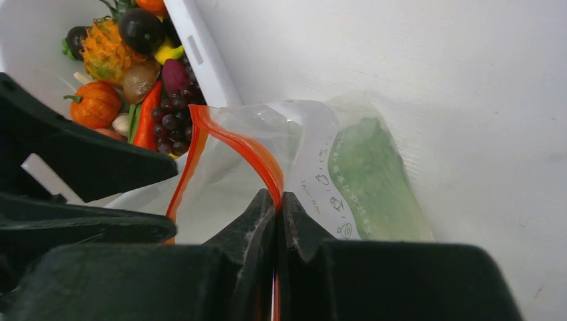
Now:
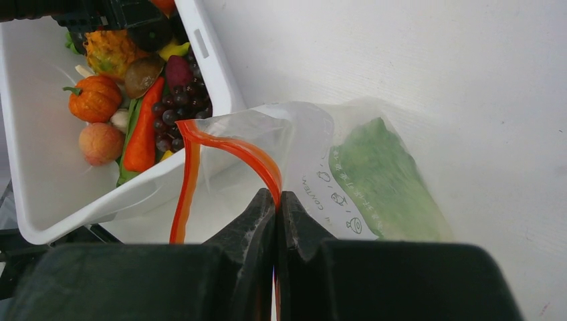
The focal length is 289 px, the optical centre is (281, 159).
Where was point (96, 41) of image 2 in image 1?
[92, 48]
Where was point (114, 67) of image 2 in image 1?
[112, 73]
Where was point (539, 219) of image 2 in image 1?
[533, 206]
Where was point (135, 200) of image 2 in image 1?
[140, 204]
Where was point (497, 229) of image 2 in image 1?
[492, 217]
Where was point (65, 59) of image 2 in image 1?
[63, 67]
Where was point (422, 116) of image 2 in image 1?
[416, 109]
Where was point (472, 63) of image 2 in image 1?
[465, 54]
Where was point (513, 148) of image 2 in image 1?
[506, 137]
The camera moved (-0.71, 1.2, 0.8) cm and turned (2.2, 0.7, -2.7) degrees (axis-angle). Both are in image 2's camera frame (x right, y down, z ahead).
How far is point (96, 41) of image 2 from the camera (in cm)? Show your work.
Same point in image 1: (92, 48)
Lens distortion: small
Corrected for the turn = (92, 48) rotated by (-2.2, -0.7, 2.7) degrees = (95, 51)
Parallax in y = 51 - 41 = 10 px
Pixels from centre = 51 - 159 = -108 px
Depth = (focal length * move down - pixels from centre * move ahead) / parallax = (289 * 1.2 - (-108) * 0.8) / 10 = (346.8 - (-86.4)) / 10 = 433.2 / 10 = 43.3 cm
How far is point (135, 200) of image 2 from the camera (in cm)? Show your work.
Same point in image 1: (140, 204)
Lens distortion: small
Corrected for the turn = (140, 204) rotated by (-2.2, -0.7, 2.7) degrees = (132, 209)
Parallax in y = 209 - 200 = 9 px, too small to triangulate
Depth by eye ~ 33.1 cm
